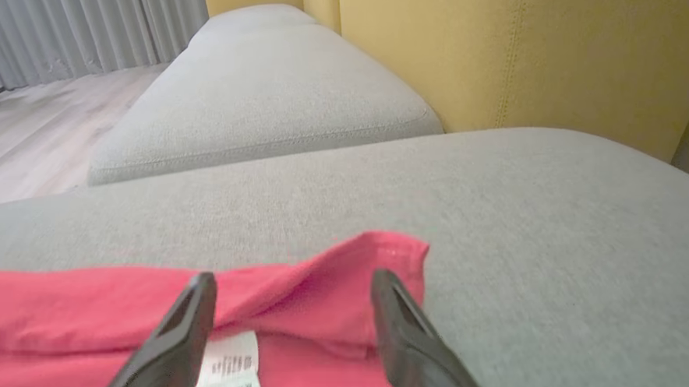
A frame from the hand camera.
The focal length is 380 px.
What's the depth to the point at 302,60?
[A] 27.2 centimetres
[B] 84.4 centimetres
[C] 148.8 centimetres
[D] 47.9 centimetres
B
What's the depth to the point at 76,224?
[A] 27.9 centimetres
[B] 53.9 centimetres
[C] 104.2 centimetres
A
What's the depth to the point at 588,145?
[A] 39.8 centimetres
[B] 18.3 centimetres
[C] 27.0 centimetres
A
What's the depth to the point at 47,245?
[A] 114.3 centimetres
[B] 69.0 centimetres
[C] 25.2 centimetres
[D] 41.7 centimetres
C
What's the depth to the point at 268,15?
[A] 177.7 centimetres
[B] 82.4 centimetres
A
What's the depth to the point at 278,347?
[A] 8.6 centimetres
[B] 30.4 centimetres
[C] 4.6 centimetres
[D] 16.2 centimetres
D
